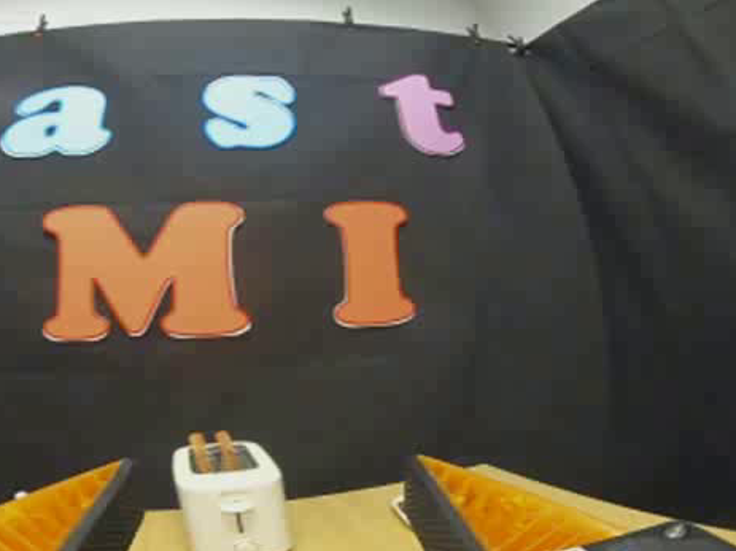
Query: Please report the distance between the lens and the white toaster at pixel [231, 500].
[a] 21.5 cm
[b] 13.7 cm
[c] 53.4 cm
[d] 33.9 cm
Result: c
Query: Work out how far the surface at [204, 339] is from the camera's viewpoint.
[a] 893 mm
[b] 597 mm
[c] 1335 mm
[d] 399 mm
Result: a
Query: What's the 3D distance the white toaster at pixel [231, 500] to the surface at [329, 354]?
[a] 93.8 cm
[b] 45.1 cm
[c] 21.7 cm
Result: b
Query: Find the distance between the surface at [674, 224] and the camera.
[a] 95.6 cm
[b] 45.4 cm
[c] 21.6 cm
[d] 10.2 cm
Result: a
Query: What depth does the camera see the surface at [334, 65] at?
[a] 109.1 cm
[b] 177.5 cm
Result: a
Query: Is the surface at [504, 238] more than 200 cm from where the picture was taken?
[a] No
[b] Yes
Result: a
